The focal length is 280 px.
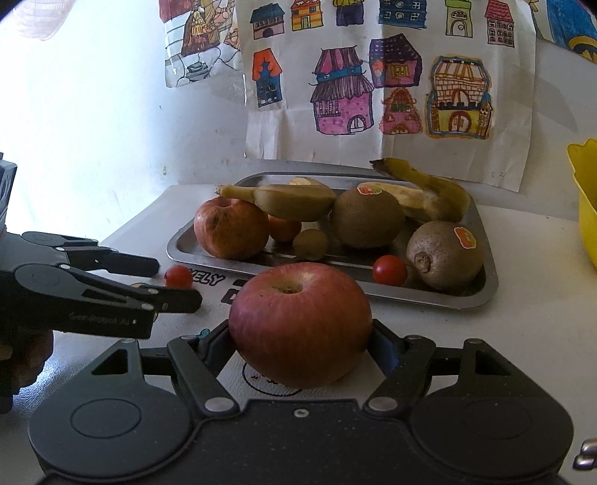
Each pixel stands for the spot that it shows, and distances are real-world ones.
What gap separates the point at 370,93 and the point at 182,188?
1.096 feet

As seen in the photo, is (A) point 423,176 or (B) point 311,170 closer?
(A) point 423,176

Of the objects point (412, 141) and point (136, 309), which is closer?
point (136, 309)

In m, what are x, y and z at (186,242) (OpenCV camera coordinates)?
(-0.124, -0.017, 0.281)

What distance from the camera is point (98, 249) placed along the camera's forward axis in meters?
0.19

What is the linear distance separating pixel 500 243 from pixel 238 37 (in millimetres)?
406

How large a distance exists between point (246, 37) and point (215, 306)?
13.25 inches

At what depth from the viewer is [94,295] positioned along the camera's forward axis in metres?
0.12

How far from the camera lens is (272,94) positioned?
324mm

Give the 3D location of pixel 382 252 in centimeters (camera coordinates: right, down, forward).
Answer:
(7.1, -0.5, 24.1)

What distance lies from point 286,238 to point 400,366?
0.639 ft

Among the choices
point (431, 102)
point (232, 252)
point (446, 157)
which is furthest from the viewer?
point (446, 157)

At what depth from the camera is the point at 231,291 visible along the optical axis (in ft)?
0.72

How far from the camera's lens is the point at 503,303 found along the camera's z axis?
17.2 cm

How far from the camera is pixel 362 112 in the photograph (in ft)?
0.97

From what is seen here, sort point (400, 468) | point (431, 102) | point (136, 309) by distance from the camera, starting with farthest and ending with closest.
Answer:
1. point (431, 102)
2. point (136, 309)
3. point (400, 468)

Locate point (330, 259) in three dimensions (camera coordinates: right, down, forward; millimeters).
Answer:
(25, 1, 242)

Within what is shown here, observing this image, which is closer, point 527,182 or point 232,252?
point 232,252

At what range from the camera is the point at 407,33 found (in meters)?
0.22

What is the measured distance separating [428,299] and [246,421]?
15.8 cm

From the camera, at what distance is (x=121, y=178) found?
0.52 meters

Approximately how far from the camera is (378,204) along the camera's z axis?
0.22 m

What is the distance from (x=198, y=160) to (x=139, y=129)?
16.1cm
